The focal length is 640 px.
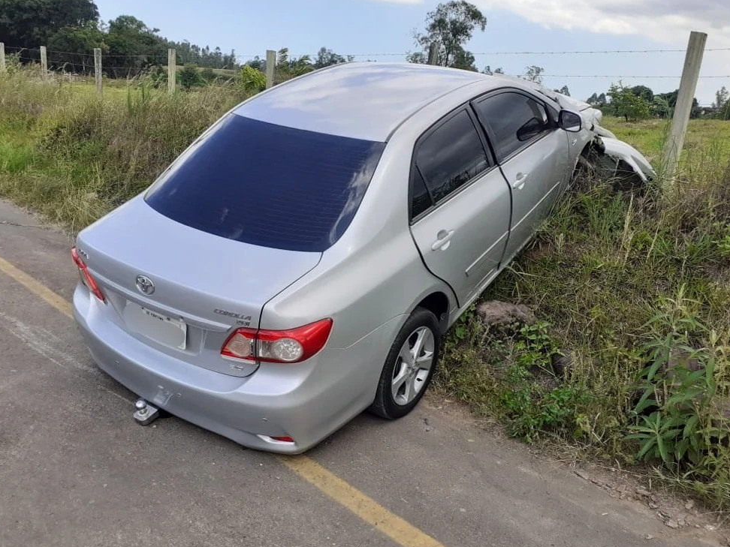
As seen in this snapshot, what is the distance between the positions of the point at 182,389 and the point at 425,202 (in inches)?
63.6

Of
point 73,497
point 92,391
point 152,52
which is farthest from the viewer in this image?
point 152,52

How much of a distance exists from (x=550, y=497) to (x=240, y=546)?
4.93ft

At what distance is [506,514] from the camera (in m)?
2.98

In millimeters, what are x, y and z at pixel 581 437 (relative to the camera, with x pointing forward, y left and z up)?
(3520, -1200, -907)

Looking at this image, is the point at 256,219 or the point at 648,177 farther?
the point at 648,177

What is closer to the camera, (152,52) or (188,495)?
(188,495)

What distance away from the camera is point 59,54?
24.2 metres

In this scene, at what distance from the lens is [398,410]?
11.6ft

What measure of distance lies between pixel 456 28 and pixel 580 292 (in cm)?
1662

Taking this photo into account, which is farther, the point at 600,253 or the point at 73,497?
the point at 600,253

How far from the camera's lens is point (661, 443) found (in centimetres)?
328

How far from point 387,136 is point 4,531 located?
2570 mm

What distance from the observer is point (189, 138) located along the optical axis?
7.61 m

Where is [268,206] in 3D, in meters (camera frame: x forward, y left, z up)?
(3.26, 0.49, 0.34)

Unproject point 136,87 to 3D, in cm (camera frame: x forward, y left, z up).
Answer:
(846, 304, 248)

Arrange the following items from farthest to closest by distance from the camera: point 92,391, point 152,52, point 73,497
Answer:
point 152,52, point 92,391, point 73,497

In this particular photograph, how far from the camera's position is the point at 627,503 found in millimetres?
3149

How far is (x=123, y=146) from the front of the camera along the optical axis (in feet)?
24.9

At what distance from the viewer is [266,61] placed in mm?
9153

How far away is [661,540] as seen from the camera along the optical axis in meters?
2.92

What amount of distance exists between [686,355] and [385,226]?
2.01 m

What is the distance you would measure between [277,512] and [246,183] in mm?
1669
